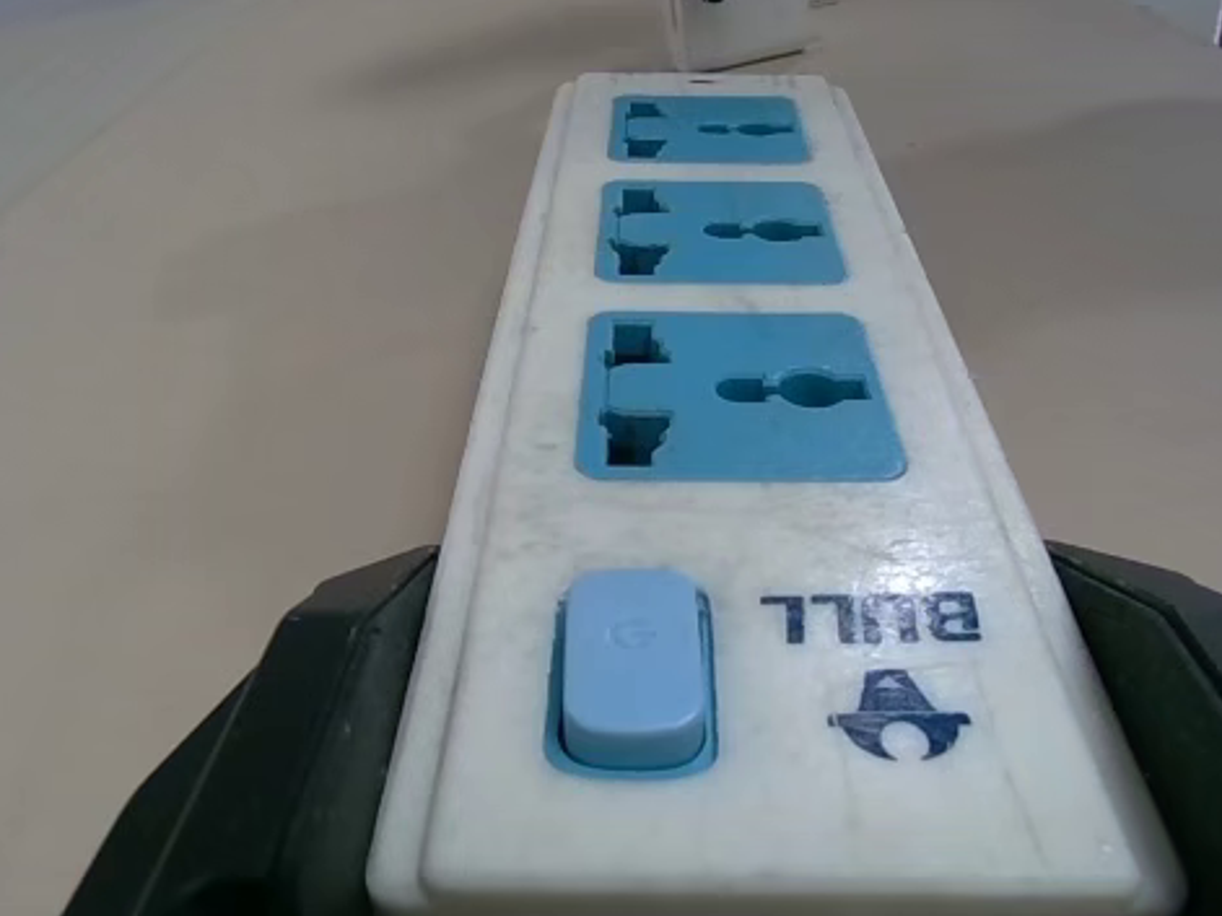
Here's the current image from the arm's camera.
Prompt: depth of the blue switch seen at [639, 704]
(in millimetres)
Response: Its depth is about 74 mm.

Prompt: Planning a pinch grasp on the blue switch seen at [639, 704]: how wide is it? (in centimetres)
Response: roughly 1.1 cm

